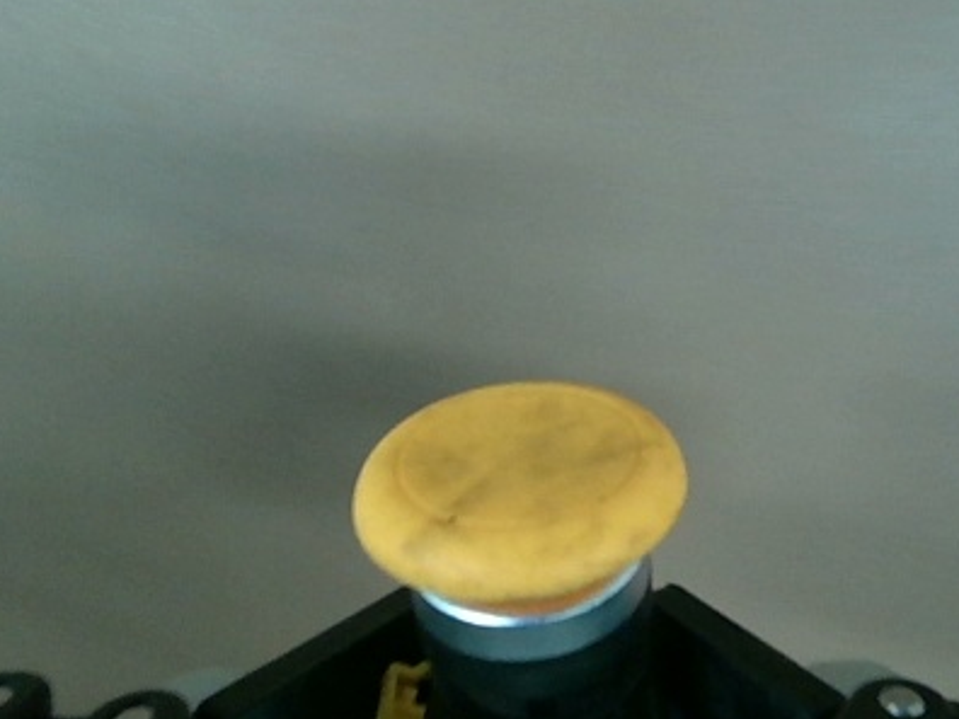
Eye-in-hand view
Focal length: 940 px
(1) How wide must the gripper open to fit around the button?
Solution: about 1.6 in
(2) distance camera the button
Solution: about 4.5 in
